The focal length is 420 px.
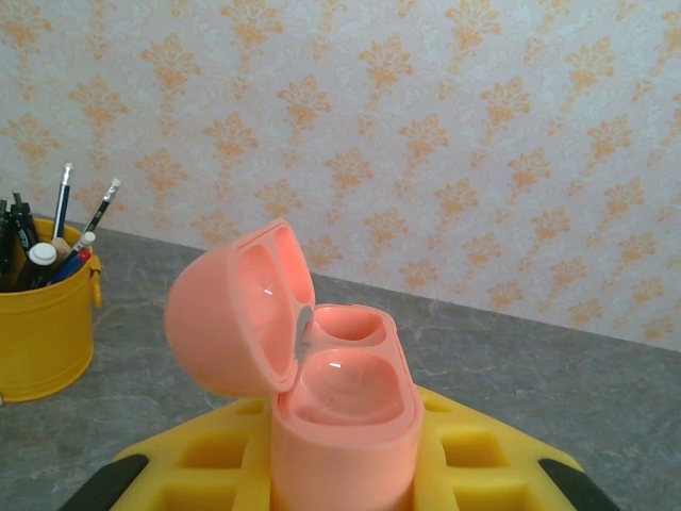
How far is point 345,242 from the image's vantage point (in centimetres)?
56.2

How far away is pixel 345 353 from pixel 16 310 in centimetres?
30.2

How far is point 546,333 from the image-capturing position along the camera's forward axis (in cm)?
63.6

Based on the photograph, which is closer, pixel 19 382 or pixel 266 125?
pixel 19 382

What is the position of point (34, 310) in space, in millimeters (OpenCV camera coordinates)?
(-210, 37, 289)

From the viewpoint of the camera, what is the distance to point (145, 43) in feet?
1.378

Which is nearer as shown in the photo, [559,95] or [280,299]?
[280,299]

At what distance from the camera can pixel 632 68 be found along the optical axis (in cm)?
45.1

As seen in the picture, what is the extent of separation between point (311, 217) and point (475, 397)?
0.293 metres

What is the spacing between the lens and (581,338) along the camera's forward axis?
657 millimetres

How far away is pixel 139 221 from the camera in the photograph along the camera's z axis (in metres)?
0.532

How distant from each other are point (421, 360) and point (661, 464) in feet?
0.980

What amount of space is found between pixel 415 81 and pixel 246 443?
0.452m

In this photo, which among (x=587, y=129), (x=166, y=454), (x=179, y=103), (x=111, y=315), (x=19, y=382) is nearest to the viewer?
(x=166, y=454)

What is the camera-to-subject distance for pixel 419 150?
495 mm

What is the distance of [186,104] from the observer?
0.455 meters

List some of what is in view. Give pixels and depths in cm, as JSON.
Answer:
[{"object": "wall", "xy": [426, 128], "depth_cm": 48.0}, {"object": "yellow pen cup", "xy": [43, 320], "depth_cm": 29.8}]

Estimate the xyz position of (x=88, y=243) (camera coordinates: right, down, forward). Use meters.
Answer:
(-0.159, -0.009, 0.268)
